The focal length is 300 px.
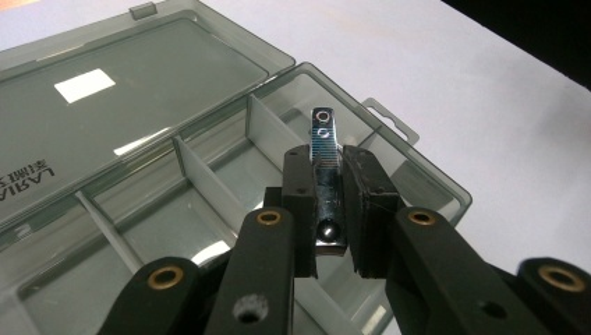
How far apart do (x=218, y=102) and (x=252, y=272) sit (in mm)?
178

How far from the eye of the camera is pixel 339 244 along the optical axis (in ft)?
0.278

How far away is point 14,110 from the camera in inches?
7.31

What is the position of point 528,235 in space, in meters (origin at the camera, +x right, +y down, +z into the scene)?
(0.162, 0.047, 0.209)

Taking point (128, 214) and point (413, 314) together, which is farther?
point (128, 214)

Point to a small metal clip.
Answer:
(326,183)

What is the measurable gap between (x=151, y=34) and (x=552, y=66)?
43.7 cm

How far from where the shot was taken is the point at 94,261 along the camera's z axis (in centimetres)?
15.3

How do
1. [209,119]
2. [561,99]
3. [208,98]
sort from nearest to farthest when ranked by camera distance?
[209,119]
[208,98]
[561,99]

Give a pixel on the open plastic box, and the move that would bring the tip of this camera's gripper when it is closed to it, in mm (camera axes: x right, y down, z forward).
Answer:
(229, 173), offset (-52, 2, 80)

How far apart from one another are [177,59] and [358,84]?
0.483ft

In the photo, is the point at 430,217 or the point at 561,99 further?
the point at 561,99

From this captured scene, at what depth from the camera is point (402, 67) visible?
0.279 m

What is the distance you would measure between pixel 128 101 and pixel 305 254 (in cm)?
18.3

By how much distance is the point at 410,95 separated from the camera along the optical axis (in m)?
0.262

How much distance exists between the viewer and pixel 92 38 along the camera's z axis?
0.223 metres

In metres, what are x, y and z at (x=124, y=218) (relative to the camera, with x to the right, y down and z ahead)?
(-0.095, 0.028, 0.167)

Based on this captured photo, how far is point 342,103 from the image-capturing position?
19.0 centimetres

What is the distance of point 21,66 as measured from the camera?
20.0 centimetres
